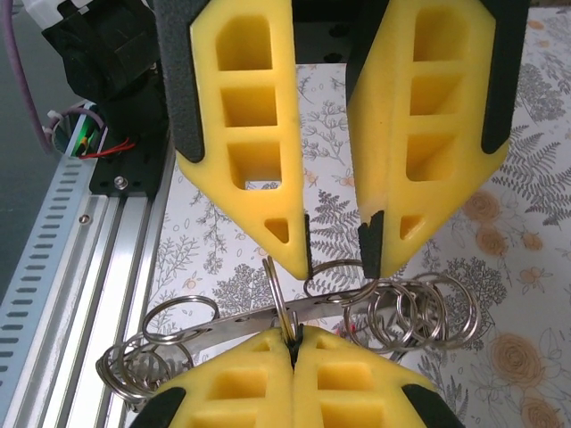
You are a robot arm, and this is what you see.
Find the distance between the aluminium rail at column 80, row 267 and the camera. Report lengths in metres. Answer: Approx. 0.324 m
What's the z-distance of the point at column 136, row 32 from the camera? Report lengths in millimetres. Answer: Approx. 301 mm
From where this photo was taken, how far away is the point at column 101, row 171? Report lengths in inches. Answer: Approx. 14.5 in
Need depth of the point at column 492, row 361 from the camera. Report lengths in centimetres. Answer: Approx. 27.8 cm
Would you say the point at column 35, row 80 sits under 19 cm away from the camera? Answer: No
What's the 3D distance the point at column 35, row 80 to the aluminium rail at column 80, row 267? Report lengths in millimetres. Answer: Approx. 300 mm
